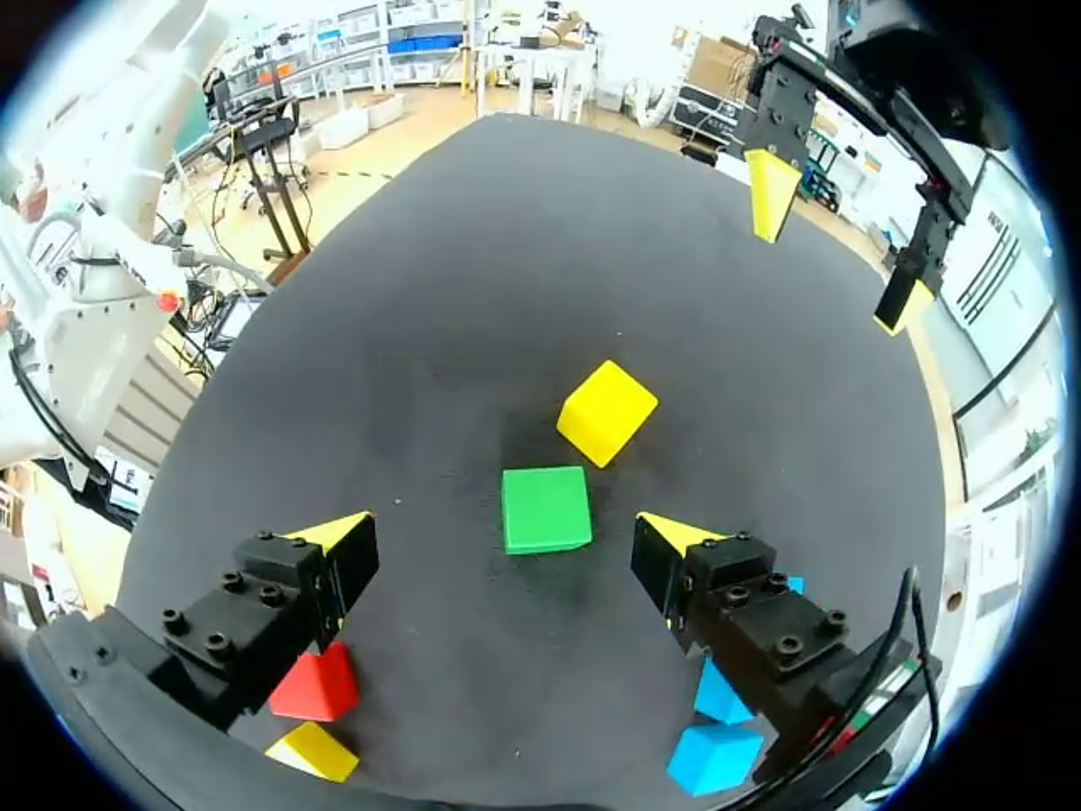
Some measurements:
For a two-finger grasp, how wide is the loose green cube at (548,509) in centimetres?
3.0 cm

What depth does the camera see the yellow cube at (607,413) at in centimetres?
14.0 cm

Estimate how far from the lens the loose green cube at (548,509) is. Give it in centimetres.
12.0 cm

